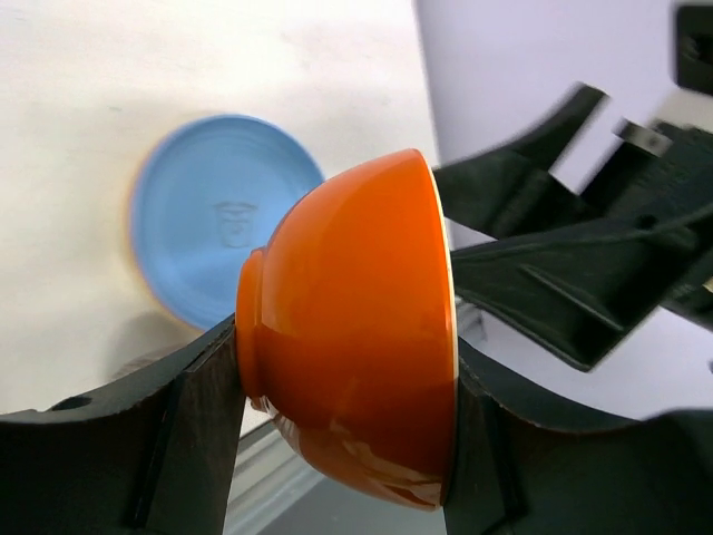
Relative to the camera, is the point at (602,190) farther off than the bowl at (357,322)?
Yes
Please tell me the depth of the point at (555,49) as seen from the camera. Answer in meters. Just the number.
0.607
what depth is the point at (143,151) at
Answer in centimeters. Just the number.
37.1
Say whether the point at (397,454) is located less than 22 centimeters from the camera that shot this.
Yes
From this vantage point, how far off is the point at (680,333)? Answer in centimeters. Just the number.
60.7
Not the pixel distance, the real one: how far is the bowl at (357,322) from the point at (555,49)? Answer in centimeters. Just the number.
66.3
